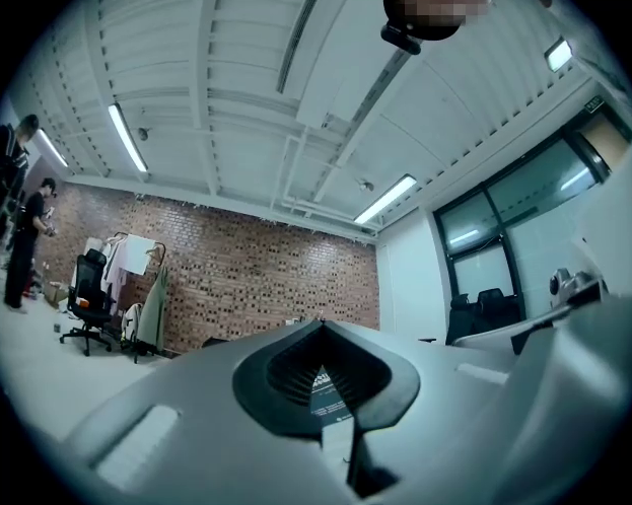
- Let me know the depth of pixel (461, 265).
- 1.76 metres
- Find the distance between pixel (290, 212) and the camera.
- 2.71 metres
- Can you tell how far pixel (187, 288) is from the camera?
- 1.79 metres
- In this picture, how far from the camera is pixel (311, 309)?
- 2.35 metres
